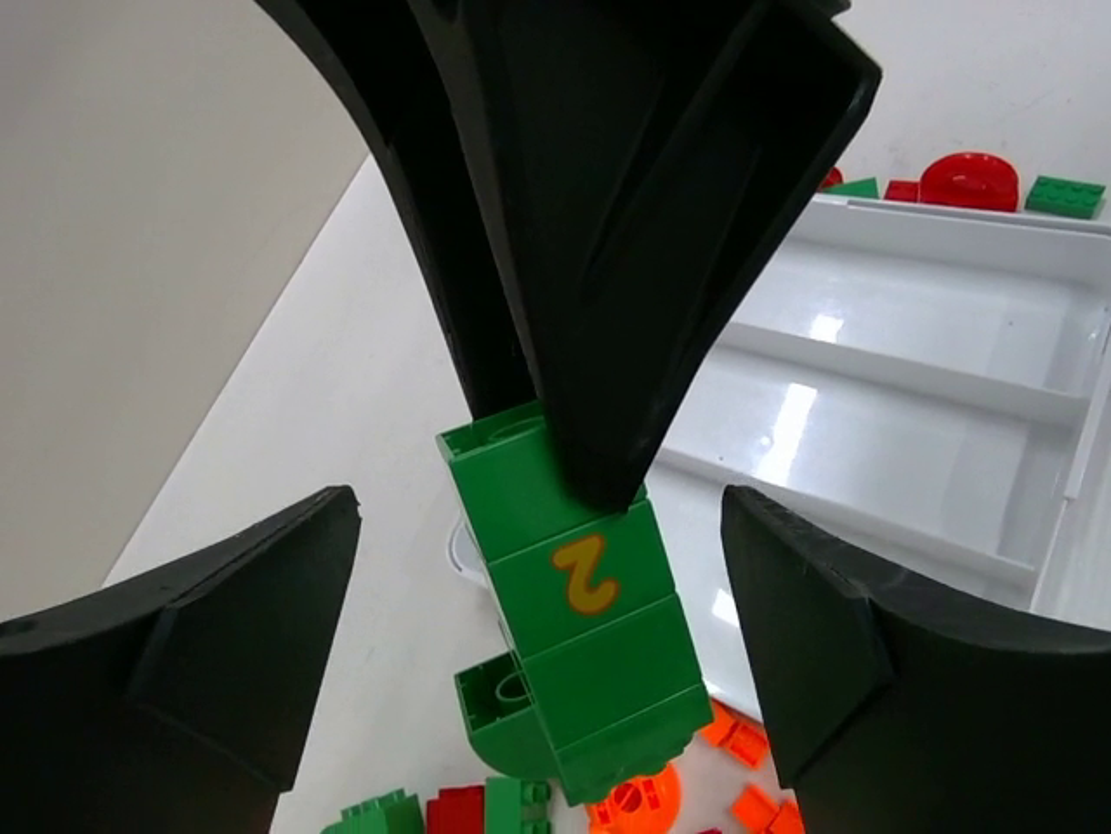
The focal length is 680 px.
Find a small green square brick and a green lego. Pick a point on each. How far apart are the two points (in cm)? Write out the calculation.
Small green square brick: at (861, 186), depth: about 40.6 cm
Green lego: at (514, 803), depth: about 31.9 cm
Difference across the image: about 38.1 cm
Depth difference = 40.6 - 31.9 = 8.7 cm
Total distance = sqrt(difference across the image^2 + depth difference^2) = sqrt(38.1^2 + 8.7^2) = 39.1 cm
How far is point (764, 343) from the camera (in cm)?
38.4
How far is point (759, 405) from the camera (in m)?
0.380
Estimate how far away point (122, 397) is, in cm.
51.2
